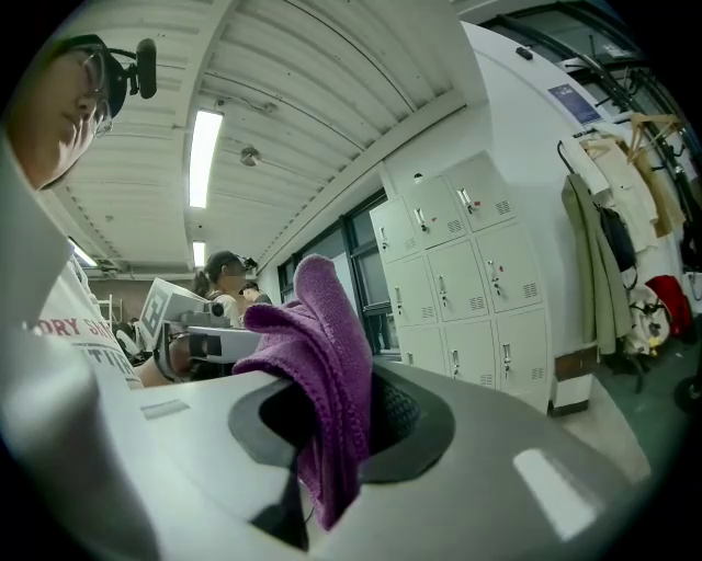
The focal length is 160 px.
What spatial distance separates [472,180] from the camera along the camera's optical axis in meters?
0.763

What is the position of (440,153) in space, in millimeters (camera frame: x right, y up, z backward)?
(887, 1201, -1262)

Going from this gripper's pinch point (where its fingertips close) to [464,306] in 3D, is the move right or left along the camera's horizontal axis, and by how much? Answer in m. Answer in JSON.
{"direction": "right", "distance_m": 0.670}

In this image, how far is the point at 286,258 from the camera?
381.2 centimetres

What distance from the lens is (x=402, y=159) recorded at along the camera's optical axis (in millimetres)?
1546

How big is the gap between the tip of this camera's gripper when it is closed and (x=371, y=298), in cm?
221.3

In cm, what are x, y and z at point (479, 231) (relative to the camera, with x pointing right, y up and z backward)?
(73.1, 25.6, -76.5)

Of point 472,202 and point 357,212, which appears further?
point 357,212

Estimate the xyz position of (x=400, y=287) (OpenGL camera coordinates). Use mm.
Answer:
(357, -69, -1105)

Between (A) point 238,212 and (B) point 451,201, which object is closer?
(B) point 451,201

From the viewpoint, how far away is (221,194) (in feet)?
5.785

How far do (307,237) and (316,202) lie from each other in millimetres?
786

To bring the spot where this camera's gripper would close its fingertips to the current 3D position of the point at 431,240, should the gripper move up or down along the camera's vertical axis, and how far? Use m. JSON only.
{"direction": "up", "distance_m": 0.285}

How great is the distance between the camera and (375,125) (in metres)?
1.406

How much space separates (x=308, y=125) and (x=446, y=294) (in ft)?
6.321

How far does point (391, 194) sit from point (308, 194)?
1.322 m

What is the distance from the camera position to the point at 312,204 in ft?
8.176

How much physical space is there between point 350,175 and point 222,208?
6.370 feet

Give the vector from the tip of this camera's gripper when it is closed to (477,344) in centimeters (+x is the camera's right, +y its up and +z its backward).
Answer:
(74.1, -33.0, -66.0)

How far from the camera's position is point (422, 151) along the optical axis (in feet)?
4.529

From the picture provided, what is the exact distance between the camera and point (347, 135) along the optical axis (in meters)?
1.483

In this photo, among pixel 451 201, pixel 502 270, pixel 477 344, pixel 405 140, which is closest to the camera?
pixel 502 270

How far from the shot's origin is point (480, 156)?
2.305 ft

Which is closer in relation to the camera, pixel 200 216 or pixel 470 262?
pixel 470 262

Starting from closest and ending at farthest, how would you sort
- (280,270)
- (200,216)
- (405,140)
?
(405,140) < (200,216) < (280,270)

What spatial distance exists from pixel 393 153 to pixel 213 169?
6.822 feet

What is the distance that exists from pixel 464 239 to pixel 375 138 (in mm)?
1634
